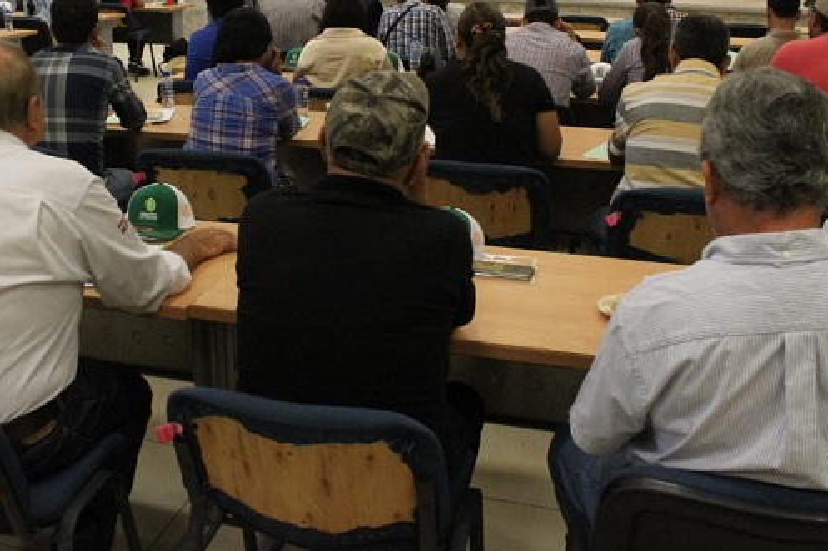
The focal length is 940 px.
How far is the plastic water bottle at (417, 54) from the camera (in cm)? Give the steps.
Edges: (418, 35), (416, 71)
Physical span: about 20.3 cm
Apparent span = sqrt((418 - 416)^2 + (71 - 35)^2) = 36 px
Distance from the camera = focal length * physical span / apparent span = 940 * 20.3 / 36 = 530.1 cm
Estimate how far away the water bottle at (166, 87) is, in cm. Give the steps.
Edges: (164, 73), (166, 107)
Physical span: about 15.3 cm
Apparent span = sqrt((166 - 164)^2 + (107 - 73)^2) = 34 px
Distance from the camera = focal length * physical span / apparent span = 940 * 15.3 / 34 = 423.0 cm
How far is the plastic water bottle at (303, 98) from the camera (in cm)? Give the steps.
Edges: (302, 78), (305, 125)
Physical span: about 21.8 cm
Apparent span = sqrt((305 - 302)^2 + (125 - 78)^2) = 47 px
Distance from the camera = focal length * physical span / apparent span = 940 * 21.8 / 47 = 436.0 cm
